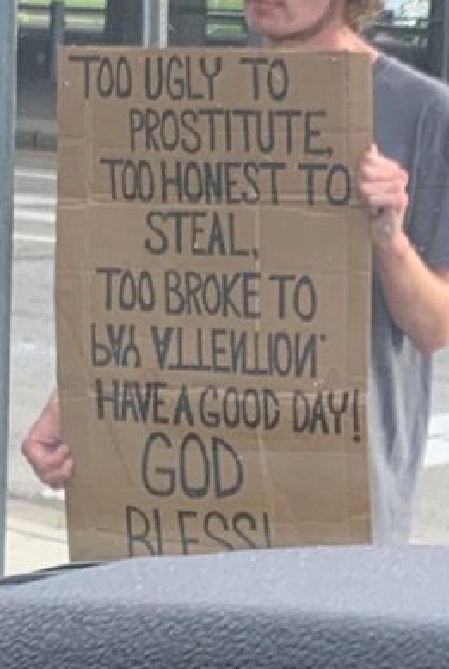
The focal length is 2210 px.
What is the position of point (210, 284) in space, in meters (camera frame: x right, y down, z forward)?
(-0.02, -0.07, 2.96)

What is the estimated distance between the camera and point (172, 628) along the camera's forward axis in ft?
4.02

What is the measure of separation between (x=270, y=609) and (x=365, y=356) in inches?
64.5

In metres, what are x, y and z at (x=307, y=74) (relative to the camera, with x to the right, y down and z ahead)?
(0.11, -0.33, 2.84)

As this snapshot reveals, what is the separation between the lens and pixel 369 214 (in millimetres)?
2818

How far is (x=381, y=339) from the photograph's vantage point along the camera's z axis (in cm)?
294

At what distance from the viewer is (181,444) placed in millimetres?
2959

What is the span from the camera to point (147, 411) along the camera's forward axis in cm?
298

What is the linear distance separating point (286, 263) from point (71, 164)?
34 centimetres

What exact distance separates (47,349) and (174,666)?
857 centimetres

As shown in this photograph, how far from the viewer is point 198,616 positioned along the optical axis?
1.23 metres

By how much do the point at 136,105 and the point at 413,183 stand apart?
39 centimetres

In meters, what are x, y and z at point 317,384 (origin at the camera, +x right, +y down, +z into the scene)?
(0.12, 0.06, 2.87)

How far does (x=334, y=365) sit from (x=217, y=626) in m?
1.65

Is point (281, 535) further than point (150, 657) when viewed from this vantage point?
Yes

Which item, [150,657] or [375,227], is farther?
[375,227]

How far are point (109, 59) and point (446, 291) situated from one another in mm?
553

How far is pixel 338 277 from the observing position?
286 centimetres

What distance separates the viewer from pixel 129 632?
123cm

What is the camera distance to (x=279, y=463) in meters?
2.91
